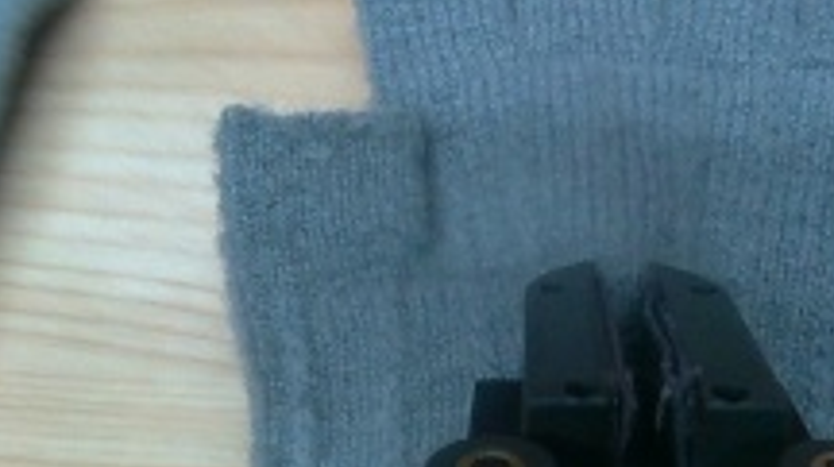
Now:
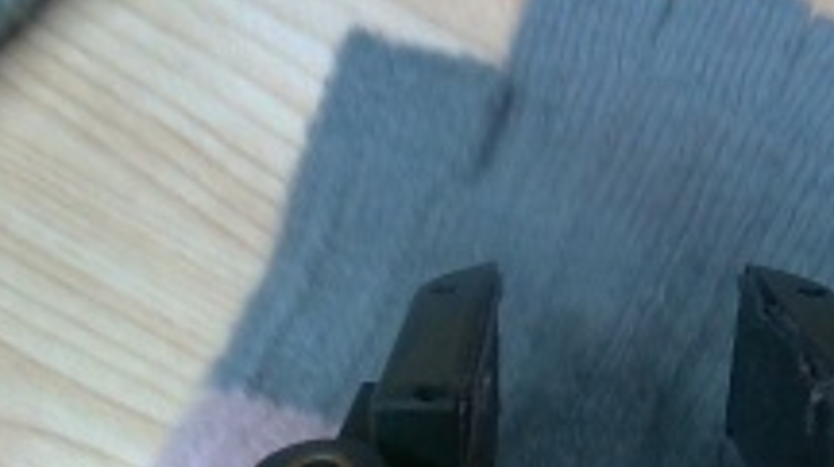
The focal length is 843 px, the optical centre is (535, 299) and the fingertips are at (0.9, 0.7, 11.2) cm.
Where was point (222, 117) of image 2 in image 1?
[194, 270]
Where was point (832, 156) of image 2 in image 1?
[741, 68]
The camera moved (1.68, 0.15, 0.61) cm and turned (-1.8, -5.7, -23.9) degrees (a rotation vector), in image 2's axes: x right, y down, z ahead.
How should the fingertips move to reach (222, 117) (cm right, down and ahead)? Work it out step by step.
In image 1: (194, 270)
Lens distortion: small
Without the rotation = (194, 270) rotated by (1.8, 5.7, 23.9) degrees = (329, 131)
Shift in x = 329 - 222 = 107 px
Pixels from centre = 329 - 535 = -206 px
Depth = (focal length * move right - pixels from centre * move ahead) / shift = (843 * 1.68 - (-206) * 0.61) / 107 = (1416.24 - (-125.66)) / 107 = 1541.9 / 107 = 14.4 cm
Right of the camera = (x - centre x) * depth / focal length = (222 - 535) * 14.4 / 843 = -5.3 cm
Down from the camera = (y - centre y) * depth / focal length = (117 - 299) * 14.4 / 843 = -3.1 cm
From the fingertips = (right, down, depth) - fingertips = (-5.3, -3.1, 14.4) - (0.9, 0.7, 11.2) = (-6.2, -3.8, 3.2) cm
If I closed now, would that point be between the fingertips? no
